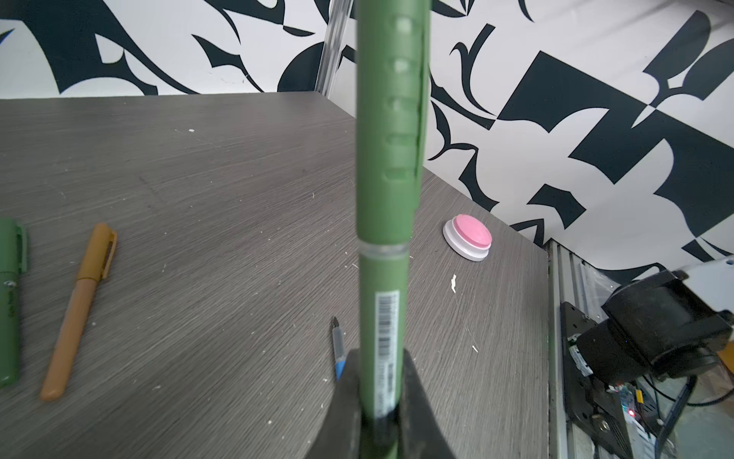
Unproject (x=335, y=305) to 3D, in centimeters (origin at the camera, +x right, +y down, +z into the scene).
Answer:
(-4.5, 8.8, 28.3)

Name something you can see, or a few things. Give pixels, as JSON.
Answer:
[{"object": "capped green pen", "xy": [391, 159]}]

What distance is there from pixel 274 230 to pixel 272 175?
0.112m

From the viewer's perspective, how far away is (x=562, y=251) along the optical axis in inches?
23.06

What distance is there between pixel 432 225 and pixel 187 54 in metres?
0.534

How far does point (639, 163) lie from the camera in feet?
1.594

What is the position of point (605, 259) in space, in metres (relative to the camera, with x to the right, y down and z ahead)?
(0.509, 0.083, 0.569)

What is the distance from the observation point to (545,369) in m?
0.331

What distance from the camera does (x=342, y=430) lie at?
0.062 m

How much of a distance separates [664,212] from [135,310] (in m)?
0.807

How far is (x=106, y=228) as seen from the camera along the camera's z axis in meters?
0.238

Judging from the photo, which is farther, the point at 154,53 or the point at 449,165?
the point at 449,165

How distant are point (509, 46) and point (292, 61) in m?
0.503

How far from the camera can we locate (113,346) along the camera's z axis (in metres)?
0.192

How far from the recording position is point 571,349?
0.354m

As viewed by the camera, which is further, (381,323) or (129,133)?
(129,133)

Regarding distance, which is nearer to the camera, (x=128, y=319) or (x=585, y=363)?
(x=128, y=319)

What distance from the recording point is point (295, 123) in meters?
0.544
